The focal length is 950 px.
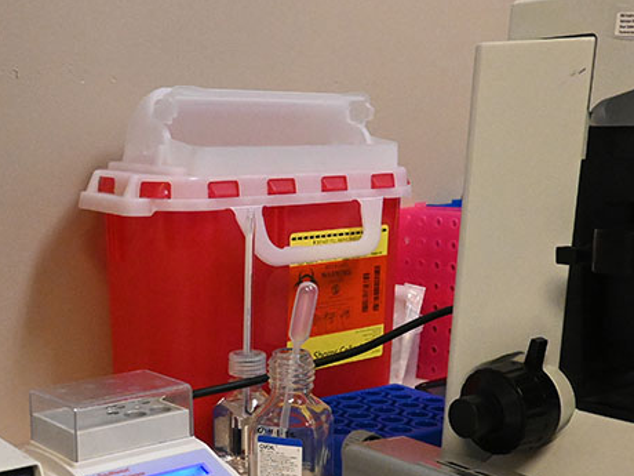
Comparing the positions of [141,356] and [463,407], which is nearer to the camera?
[463,407]

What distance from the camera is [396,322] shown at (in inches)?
52.5

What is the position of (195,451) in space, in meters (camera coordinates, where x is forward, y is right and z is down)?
(0.85, -0.11, 0.20)

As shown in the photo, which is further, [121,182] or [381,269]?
[381,269]

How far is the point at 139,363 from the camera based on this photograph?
41.6 inches

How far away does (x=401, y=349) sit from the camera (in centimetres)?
133

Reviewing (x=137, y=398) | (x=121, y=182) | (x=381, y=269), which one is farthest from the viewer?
(x=381, y=269)

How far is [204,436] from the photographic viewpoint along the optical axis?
1069 mm

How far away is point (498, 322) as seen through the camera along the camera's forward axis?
0.94 metres

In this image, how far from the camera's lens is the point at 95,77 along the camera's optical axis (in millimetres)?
1123

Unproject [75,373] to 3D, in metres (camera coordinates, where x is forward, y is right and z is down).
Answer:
(1.12, -0.29, 0.16)

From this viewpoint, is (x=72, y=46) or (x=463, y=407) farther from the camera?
(x=72, y=46)

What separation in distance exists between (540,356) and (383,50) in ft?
2.28

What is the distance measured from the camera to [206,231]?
1043 mm

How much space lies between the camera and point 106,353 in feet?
3.76

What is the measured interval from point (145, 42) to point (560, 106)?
1.68 feet

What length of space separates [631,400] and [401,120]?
27.0 inches

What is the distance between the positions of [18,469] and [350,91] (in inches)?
33.2

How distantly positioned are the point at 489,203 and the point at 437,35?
0.65 m

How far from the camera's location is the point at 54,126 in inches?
42.9

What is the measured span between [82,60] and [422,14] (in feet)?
1.95

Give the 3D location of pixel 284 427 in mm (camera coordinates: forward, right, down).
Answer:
(969, -34, 195)

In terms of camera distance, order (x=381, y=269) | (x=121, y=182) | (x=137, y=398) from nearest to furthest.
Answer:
(x=137, y=398)
(x=121, y=182)
(x=381, y=269)
